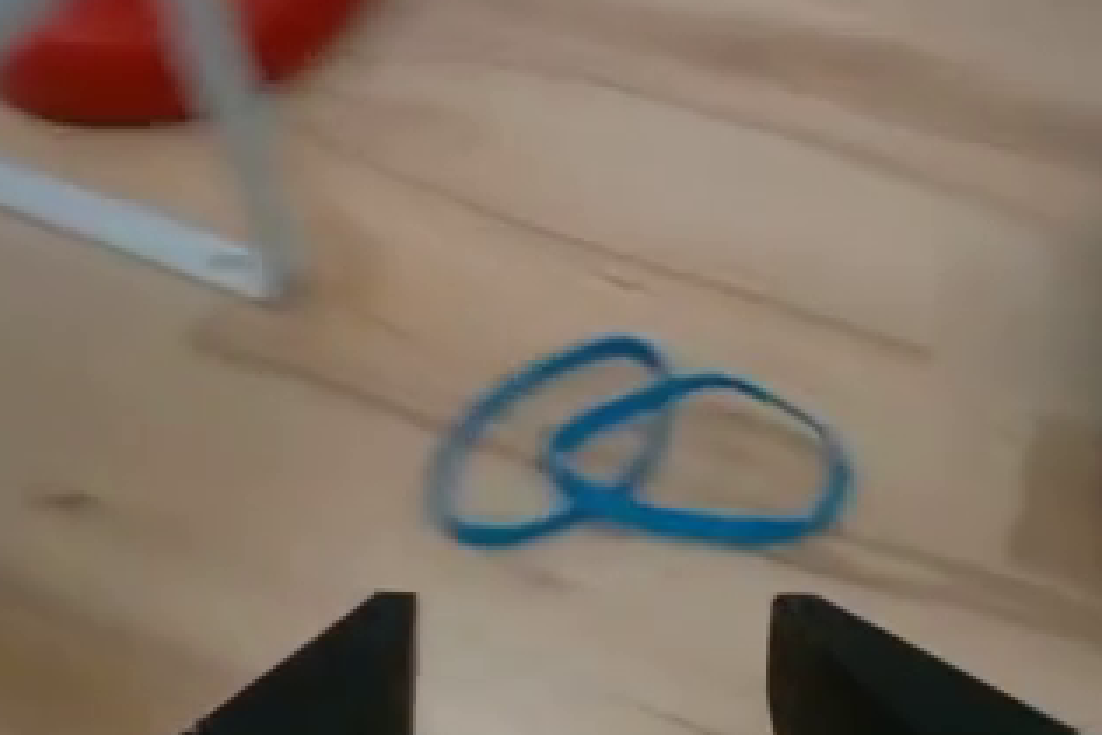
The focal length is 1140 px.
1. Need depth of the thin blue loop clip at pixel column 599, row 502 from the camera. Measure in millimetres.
The camera is 280 mm from the thin blue loop clip at pixel column 599, row 502.
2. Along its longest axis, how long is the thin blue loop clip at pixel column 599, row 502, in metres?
0.099 m.
